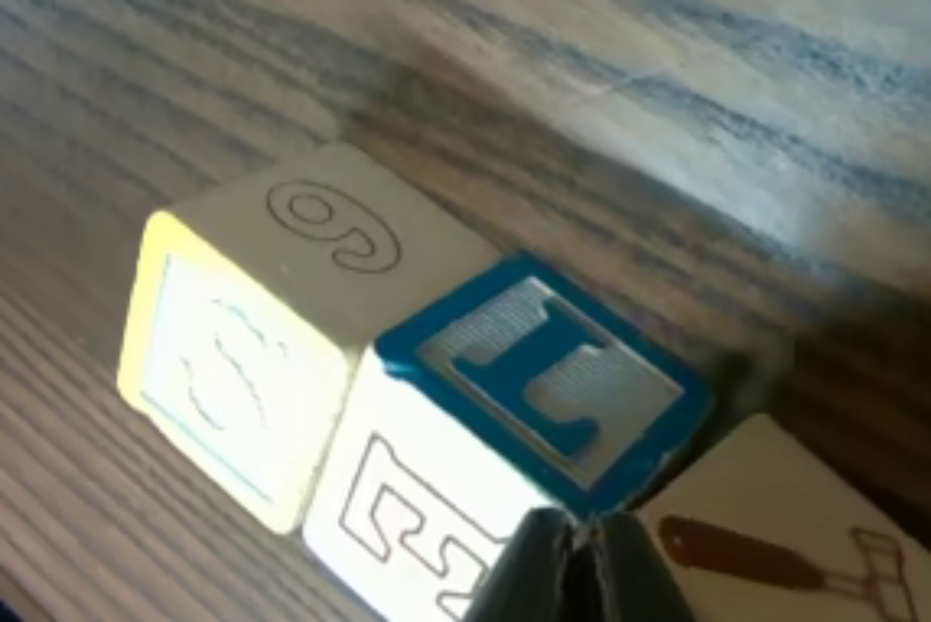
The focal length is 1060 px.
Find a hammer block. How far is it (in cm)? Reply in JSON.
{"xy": [834, 613], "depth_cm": 9.8}
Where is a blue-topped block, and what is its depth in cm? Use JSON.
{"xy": [515, 353], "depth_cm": 11.3}
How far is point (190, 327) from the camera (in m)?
0.116
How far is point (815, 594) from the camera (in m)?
0.099
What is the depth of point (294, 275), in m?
0.113
